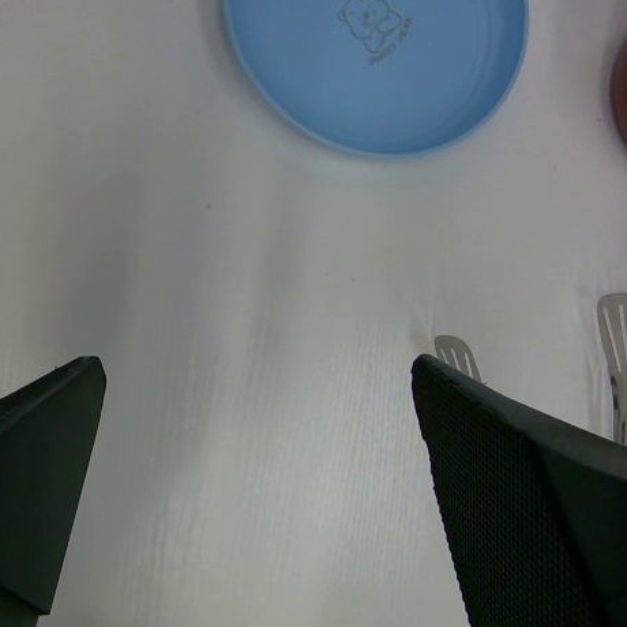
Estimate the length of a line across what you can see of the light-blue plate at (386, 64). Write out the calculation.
True size ≈ 18.3 cm
Opposite edges: (243, 64), (520, 64)
Size in pixels = 520 - 243 = 277 px
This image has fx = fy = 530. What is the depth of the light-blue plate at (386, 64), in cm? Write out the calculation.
Distance from the camera = focal length * true size / size in pixels = 530 * 18.3 / 277 = 35.0 cm
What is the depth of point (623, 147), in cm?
37.5
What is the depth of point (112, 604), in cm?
31.4
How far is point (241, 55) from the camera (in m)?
0.325
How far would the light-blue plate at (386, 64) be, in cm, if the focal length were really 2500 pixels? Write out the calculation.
Distance from the camera = focal length * true size / size in pixels = 2500 * 18.3 / 277 = 165.2 cm
